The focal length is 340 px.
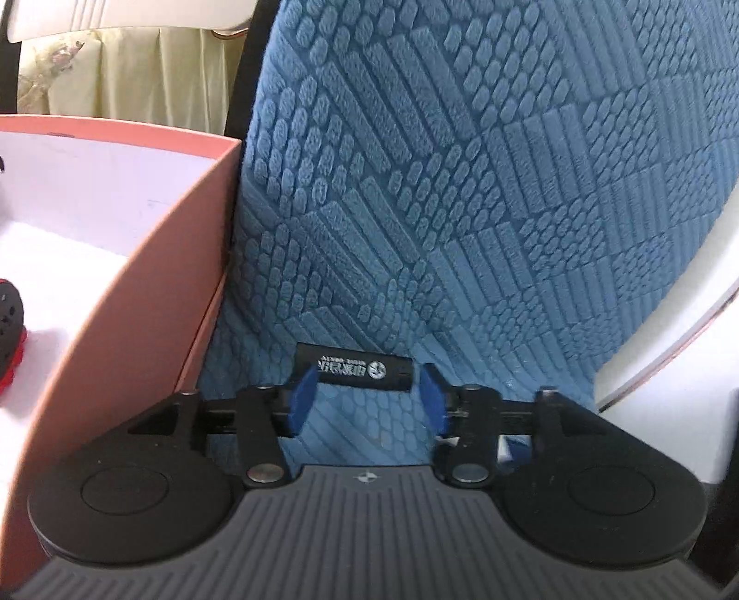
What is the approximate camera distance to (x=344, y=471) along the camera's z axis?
63mm

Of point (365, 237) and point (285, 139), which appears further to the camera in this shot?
point (365, 237)

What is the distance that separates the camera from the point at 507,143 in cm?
19.8

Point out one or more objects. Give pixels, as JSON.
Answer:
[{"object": "black stick", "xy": [355, 368]}]

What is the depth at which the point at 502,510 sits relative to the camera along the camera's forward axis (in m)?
0.05

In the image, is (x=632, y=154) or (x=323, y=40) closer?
(x=323, y=40)

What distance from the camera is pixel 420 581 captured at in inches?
1.47

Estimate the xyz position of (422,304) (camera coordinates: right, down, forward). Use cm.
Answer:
(3.0, 0.6, 25.7)

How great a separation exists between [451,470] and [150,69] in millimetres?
741

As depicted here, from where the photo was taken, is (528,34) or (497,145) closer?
(528,34)

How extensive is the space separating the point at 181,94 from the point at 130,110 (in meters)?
0.18

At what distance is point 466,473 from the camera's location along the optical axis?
6.2 centimetres

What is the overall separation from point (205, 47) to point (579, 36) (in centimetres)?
77.7

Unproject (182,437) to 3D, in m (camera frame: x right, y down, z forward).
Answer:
(-0.046, 0.033, 0.068)

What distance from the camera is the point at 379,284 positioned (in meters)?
0.24

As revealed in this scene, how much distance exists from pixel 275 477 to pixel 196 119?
909mm

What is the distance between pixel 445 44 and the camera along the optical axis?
0.497ft

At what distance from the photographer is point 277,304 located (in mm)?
227
